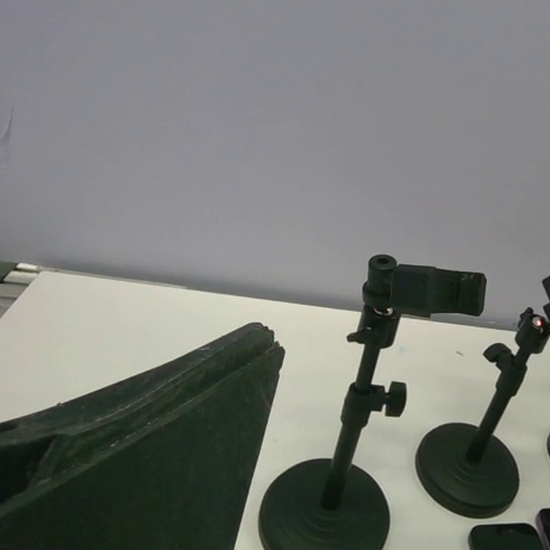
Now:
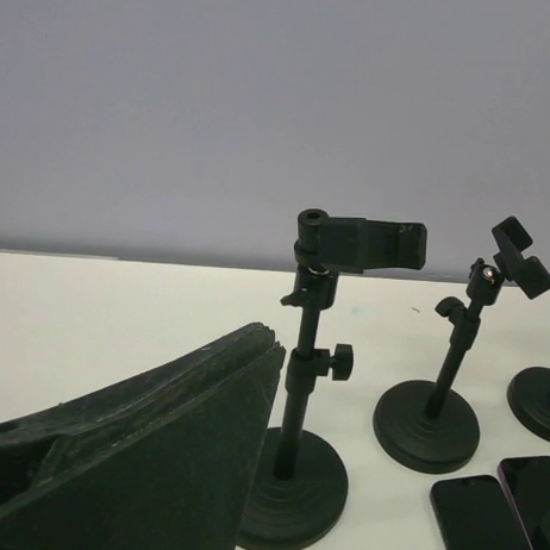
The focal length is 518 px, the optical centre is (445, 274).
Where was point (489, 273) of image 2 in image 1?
[538, 322]
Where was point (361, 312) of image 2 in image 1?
[407, 352]
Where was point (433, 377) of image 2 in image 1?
[477, 422]
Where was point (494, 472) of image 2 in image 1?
[532, 520]
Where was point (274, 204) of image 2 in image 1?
[333, 244]
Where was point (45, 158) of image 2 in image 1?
[137, 194]
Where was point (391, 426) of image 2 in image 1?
[433, 467]
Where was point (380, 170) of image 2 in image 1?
[434, 218]
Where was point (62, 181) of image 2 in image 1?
[148, 215]
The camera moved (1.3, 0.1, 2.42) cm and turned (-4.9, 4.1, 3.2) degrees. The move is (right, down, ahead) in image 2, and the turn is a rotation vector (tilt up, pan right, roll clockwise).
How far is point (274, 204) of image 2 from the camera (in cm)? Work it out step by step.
Match in image 1: (333, 244)
Lens distortion: small
With the camera's turn undone = (333, 244) rotated by (4.9, -4.1, -3.2) degrees = (290, 206)
Disparity in x = 290 − 274 = 16 px
Pixels from centre = 290 − 445 = -155 px
Depth = (focal length × move right − pixels from centre × move ahead) ÷ disparity = (518 × 1.3 − (-155) × 2.42) ÷ 16 = (673.4 − (-375.1)) ÷ 16 = 1048.5 ÷ 16 = 65.5 cm
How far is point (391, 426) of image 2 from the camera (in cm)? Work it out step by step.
Match in image 1: (433, 467)
Lens distortion: small
With the camera's turn undone = (433, 467) rotated by (4.9, -4.1, -3.2) degrees = (406, 420)
Disparity in x = 406 − 391 = 15 px
Pixels from centre = 406 − 445 = -39 px
Depth = (focal length × move right − pixels from centre × move ahead) ÷ disparity = (518 × 1.3 − (-39) × 2.42) ÷ 15 = (673.4 − (-94.38)) ÷ 15 = 767.78 ÷ 15 = 51.2 cm
